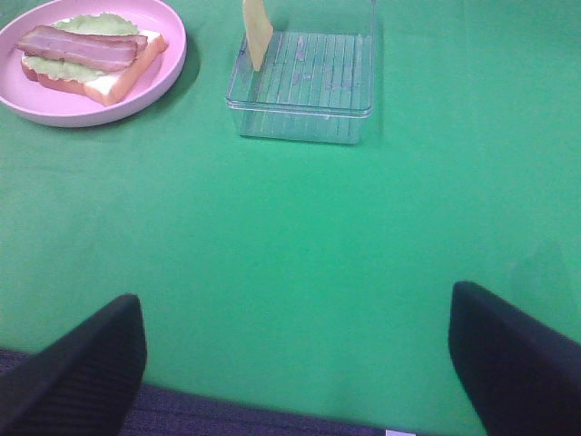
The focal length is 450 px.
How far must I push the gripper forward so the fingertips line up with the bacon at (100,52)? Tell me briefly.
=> About 40 centimeters along the axis.
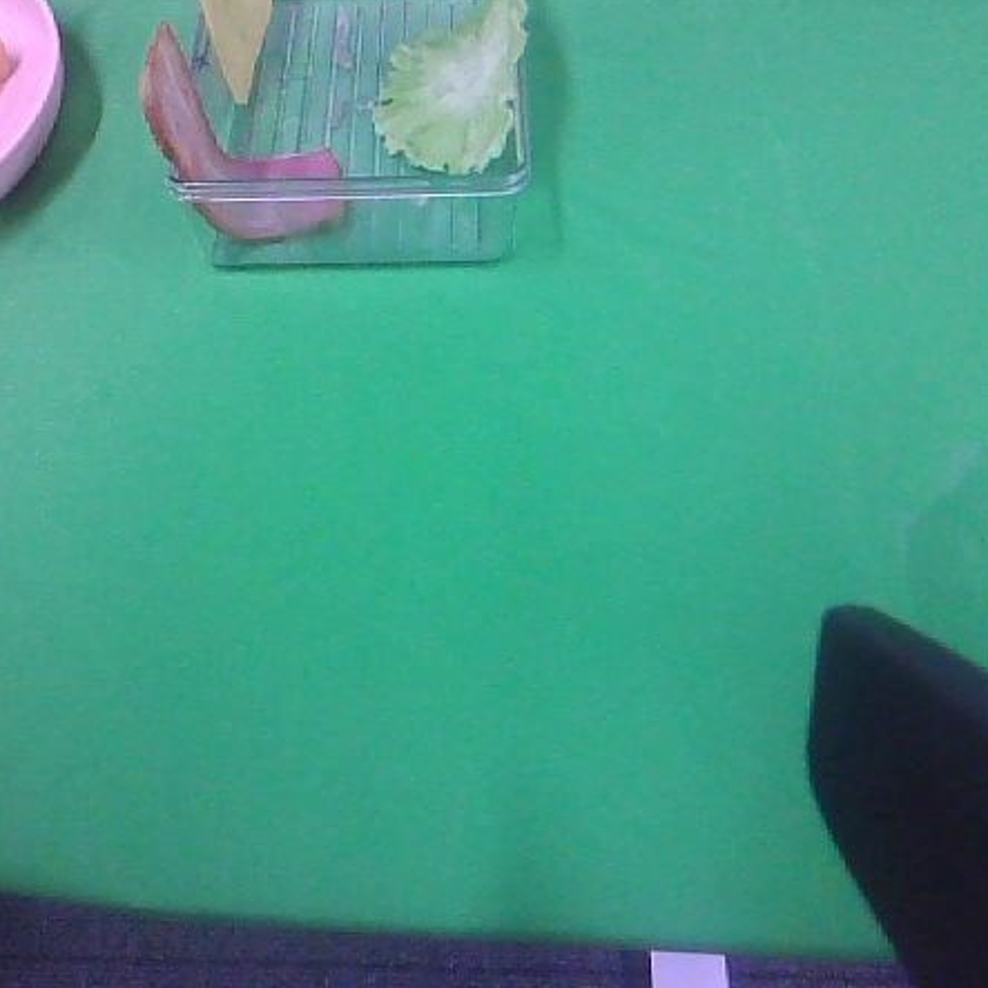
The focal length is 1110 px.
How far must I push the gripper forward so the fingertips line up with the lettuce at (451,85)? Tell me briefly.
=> About 41 centimeters along the axis.
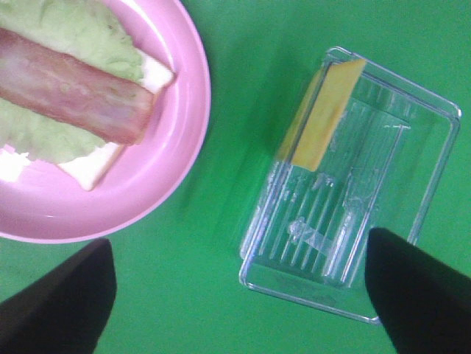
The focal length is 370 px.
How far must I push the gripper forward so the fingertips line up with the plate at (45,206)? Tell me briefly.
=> About 15 centimeters along the axis.
